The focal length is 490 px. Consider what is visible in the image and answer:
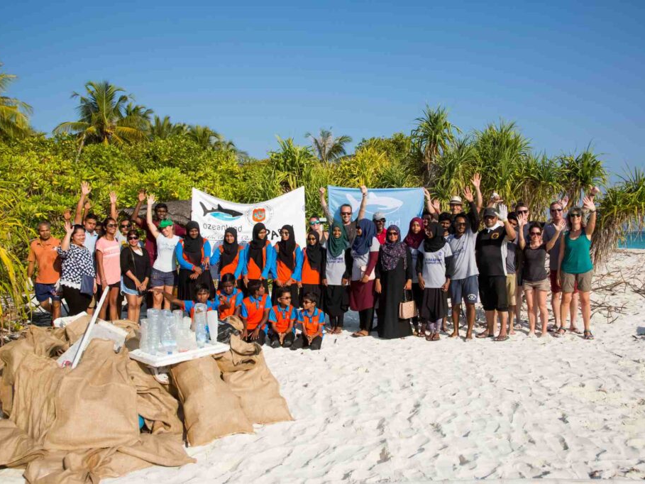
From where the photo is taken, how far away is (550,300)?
864 cm

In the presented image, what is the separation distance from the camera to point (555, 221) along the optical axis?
21.5ft

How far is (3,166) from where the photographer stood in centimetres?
554

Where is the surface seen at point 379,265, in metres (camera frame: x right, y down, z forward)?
(0.79, 0.33, 6.80)

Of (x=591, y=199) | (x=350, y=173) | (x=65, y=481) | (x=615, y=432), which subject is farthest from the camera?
(x=350, y=173)

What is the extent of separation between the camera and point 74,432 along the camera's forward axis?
326 cm

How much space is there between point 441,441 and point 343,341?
3160 mm

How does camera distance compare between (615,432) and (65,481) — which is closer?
(65,481)

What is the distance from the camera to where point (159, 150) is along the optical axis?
594 inches

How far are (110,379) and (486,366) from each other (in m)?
3.75

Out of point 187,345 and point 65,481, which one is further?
point 187,345

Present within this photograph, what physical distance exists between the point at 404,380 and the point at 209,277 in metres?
3.18

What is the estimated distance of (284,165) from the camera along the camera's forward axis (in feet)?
35.4

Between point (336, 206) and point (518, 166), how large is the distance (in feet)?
11.9

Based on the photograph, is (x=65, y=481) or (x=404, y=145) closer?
(x=65, y=481)

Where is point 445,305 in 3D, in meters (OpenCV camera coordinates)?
(1.69, 0.87, 6.70)

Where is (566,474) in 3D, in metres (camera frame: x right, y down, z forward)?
(1.52, 1.45, 3.02)

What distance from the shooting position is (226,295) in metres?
6.36

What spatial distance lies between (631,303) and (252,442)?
753cm

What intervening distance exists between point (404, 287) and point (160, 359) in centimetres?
380

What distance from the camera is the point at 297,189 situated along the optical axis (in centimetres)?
854

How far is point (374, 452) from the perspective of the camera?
135 inches

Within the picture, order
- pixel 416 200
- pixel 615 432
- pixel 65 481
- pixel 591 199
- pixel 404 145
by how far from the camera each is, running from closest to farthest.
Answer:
1. pixel 65 481
2. pixel 615 432
3. pixel 591 199
4. pixel 416 200
5. pixel 404 145
